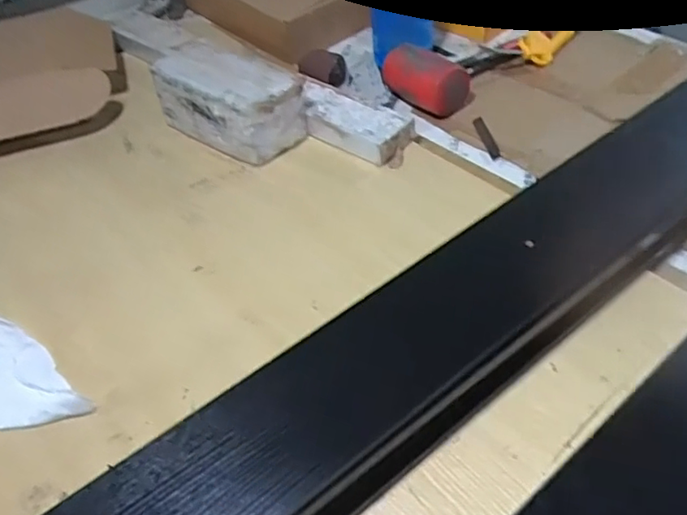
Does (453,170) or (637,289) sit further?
(453,170)

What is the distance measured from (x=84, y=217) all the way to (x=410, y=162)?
44.9 cm

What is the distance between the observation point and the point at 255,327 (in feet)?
2.115

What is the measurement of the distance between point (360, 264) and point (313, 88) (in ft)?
1.102

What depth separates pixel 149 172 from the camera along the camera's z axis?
85.0 centimetres

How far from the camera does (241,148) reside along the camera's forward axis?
0.823 metres

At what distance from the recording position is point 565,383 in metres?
0.558

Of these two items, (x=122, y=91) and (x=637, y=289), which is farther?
(x=122, y=91)

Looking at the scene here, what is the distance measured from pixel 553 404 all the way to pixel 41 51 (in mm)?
990

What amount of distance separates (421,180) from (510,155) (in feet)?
0.448

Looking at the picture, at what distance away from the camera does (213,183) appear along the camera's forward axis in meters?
0.824

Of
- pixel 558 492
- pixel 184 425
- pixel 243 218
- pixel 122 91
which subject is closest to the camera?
pixel 558 492

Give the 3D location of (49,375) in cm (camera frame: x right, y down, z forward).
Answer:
(-30.0, 12.0, 60.4)

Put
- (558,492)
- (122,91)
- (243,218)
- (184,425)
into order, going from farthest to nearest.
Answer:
1. (122,91)
2. (243,218)
3. (184,425)
4. (558,492)

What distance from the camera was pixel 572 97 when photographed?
0.890m

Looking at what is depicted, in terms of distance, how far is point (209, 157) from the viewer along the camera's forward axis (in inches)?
33.44

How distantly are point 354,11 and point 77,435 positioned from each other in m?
0.859

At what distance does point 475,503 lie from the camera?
19.44 inches

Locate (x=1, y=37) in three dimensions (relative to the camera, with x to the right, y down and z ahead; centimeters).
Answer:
(-53.4, -34.3, 92.5)

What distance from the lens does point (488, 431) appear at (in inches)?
20.78

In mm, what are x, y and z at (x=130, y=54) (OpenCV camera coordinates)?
(-380, -361, 1056)

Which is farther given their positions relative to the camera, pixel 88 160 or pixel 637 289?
pixel 88 160

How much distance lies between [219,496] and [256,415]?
68mm
